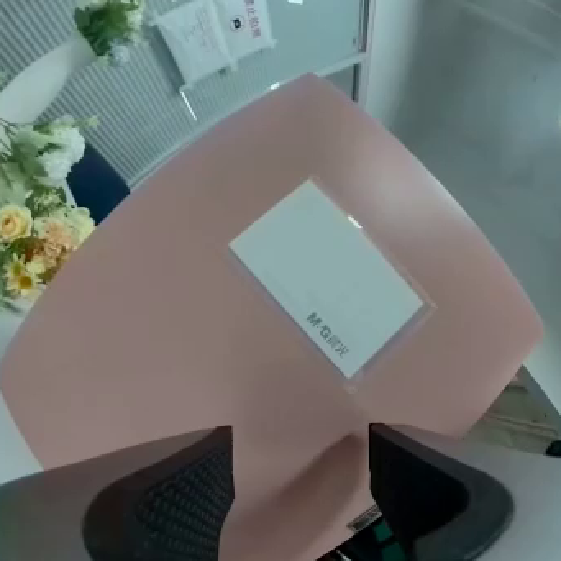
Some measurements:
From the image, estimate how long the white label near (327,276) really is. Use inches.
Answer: 3.5
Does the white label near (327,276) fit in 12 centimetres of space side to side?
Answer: Yes.
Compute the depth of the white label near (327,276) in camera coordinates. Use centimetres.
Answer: 11.9
